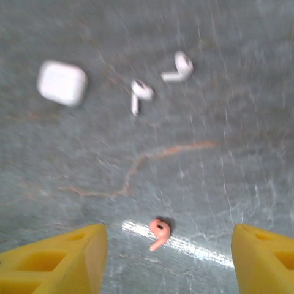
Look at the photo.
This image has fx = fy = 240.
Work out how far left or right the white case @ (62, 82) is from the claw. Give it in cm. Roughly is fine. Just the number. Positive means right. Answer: -12
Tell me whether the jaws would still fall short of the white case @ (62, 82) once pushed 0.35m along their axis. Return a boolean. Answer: false
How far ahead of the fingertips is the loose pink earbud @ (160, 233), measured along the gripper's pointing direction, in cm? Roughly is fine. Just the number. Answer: 10
